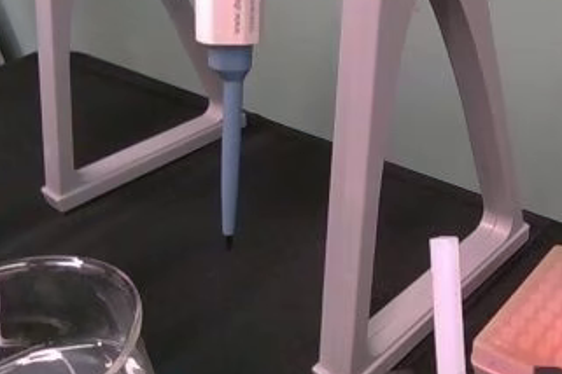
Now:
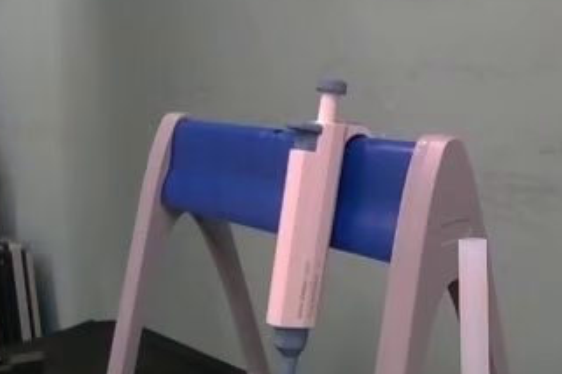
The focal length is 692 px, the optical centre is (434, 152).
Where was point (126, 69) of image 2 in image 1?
out of view
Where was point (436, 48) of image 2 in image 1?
out of view
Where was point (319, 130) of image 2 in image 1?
out of view
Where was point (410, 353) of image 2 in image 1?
[378, 71]
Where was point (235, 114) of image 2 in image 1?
out of view
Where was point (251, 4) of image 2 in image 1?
out of view
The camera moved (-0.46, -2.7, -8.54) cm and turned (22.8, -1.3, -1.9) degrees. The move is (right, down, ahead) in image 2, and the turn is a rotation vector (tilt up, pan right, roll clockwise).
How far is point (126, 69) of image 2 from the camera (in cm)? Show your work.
Same point in image 1: out of view, so can't triangulate
Depth ~ 126.3 cm
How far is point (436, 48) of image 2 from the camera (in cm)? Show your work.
Same point in image 1: out of view, so can't triangulate
Depth ~ 83.6 cm
